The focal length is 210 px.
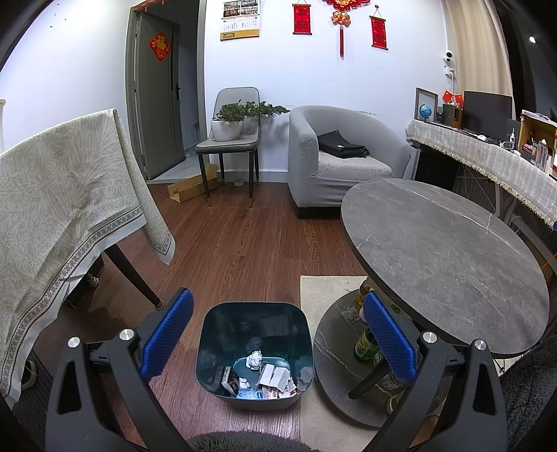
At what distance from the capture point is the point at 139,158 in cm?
184.3

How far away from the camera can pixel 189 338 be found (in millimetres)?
644

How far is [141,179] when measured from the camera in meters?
0.426

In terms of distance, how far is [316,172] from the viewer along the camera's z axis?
1.100 m

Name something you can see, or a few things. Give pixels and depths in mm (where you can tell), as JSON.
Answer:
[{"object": "draped table", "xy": [62, 201]}, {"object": "wood-plank floor", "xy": [243, 243], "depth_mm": 1114}]

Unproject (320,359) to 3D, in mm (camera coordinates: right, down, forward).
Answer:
(112, 337, 474)

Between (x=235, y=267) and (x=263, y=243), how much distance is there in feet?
0.713

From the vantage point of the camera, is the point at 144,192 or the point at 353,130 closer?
the point at 144,192

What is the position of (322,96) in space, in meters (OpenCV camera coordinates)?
(0.359, -1.046, 1.409)

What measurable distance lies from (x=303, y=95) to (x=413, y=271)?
1.635 meters

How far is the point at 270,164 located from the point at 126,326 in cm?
157.9

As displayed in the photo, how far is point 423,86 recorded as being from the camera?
1193 mm

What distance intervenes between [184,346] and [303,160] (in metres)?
0.996

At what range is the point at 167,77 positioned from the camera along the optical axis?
1830 mm

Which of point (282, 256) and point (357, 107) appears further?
point (357, 107)

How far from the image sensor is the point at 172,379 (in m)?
0.498

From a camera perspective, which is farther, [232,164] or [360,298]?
[232,164]

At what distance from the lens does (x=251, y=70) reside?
1328 mm
